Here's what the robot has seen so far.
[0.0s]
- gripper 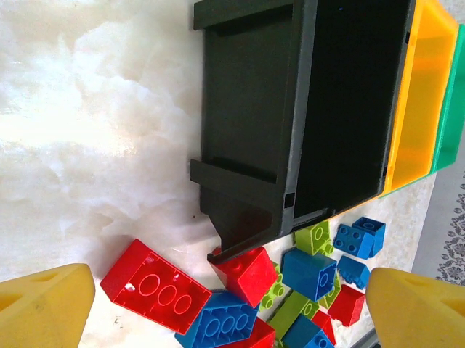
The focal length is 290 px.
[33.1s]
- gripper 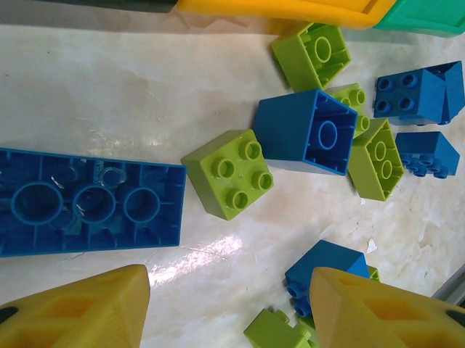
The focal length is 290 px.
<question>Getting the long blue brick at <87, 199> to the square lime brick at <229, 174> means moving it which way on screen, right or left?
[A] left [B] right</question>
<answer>[B] right</answer>
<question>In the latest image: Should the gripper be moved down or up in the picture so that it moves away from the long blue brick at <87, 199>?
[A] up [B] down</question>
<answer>[B] down</answer>
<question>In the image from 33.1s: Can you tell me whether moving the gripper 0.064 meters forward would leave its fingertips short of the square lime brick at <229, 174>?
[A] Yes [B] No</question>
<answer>[B] No</answer>
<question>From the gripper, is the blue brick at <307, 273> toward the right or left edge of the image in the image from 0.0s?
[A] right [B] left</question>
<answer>[A] right</answer>
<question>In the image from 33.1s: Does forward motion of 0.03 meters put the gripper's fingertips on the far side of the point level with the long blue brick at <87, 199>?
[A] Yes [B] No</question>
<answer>[A] Yes</answer>
